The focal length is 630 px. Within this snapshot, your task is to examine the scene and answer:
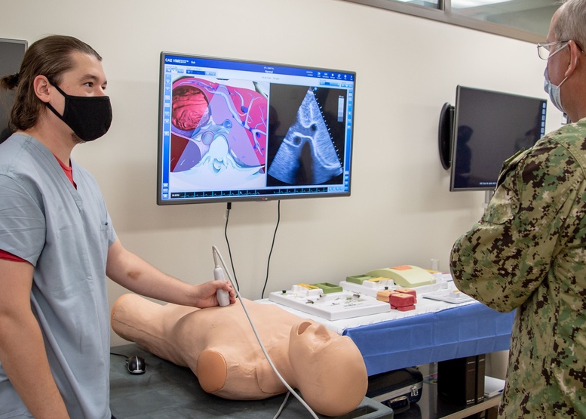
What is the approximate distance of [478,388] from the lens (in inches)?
117

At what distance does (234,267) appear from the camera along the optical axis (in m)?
2.69

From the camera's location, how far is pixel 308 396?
4.98 ft

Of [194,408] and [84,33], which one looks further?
[84,33]

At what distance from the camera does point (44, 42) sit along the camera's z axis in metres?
1.45

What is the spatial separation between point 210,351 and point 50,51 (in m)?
0.81

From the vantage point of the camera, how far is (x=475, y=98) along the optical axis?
3.20 metres

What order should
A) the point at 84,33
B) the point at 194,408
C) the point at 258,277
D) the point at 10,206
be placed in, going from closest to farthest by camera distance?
the point at 10,206
the point at 194,408
the point at 84,33
the point at 258,277

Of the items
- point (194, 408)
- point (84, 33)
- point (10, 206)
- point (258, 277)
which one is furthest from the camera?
point (258, 277)

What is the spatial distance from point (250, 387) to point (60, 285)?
535 millimetres

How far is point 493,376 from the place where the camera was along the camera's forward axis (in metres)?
3.60

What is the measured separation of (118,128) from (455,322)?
1505 mm

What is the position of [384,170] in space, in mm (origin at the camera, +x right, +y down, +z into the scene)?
(463, -199, 3199)

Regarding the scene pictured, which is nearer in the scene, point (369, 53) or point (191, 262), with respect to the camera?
point (191, 262)

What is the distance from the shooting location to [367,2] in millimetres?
3060

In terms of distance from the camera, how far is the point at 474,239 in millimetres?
1283

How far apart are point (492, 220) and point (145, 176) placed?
1.52m

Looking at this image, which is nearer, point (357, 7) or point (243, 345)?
point (243, 345)

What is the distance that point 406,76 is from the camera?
324 cm

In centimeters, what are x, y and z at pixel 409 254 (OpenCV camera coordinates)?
(63, 24, 339)

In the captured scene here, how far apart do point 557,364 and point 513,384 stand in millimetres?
138

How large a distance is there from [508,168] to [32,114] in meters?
1.04

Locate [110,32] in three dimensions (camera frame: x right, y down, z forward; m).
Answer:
(-0.66, -0.64, 2.30)
